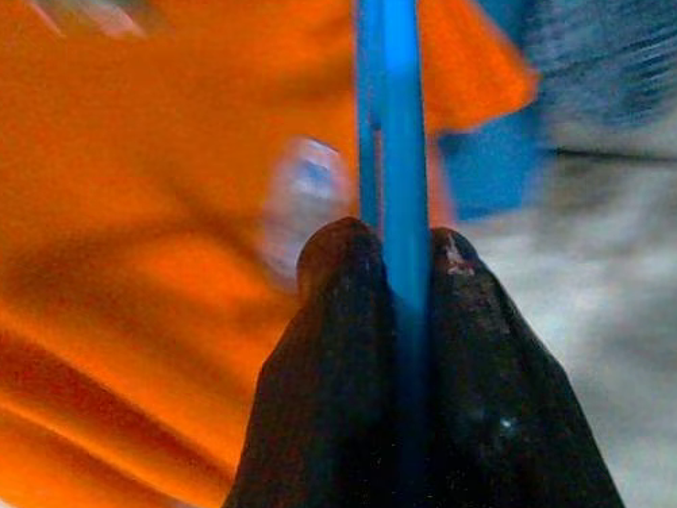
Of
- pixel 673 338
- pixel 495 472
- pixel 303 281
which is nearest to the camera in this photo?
pixel 495 472

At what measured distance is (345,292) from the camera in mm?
70

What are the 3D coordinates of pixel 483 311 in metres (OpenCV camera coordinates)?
(0.018, 0.007, 0.070)

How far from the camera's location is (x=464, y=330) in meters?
0.07

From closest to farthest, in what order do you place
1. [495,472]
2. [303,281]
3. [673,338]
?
1. [495,472]
2. [303,281]
3. [673,338]

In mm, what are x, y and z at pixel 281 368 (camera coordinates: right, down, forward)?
(-7, 14, 66)

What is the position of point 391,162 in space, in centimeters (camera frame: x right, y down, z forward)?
(0.8, -1.4, 8.2)

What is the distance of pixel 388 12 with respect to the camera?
8.9 centimetres

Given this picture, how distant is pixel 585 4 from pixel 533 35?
64 mm

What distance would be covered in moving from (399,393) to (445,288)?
15 millimetres

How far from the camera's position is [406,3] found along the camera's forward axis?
0.09 meters

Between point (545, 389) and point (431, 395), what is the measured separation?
0.01 m

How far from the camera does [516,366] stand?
64 mm

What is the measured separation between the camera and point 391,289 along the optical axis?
0.07 meters

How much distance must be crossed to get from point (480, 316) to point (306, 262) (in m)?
0.03

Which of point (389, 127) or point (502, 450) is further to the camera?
point (389, 127)

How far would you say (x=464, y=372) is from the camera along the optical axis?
62 mm

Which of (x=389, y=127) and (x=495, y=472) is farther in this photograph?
(x=389, y=127)

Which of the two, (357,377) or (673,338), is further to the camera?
(673,338)

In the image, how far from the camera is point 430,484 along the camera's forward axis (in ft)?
0.22

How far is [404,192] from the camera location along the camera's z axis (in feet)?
0.26

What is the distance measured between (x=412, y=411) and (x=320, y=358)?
1.5 centimetres

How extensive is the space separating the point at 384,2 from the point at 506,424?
0.07 meters
